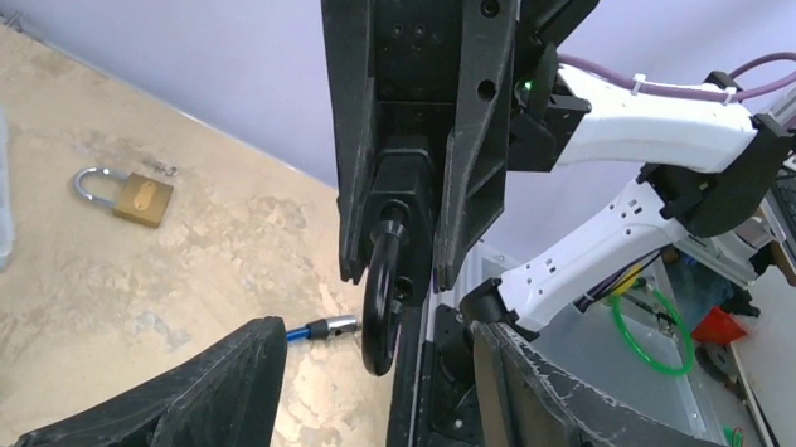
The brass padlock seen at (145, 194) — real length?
~0.106 metres

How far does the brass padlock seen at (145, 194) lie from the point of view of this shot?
~0.632 metres

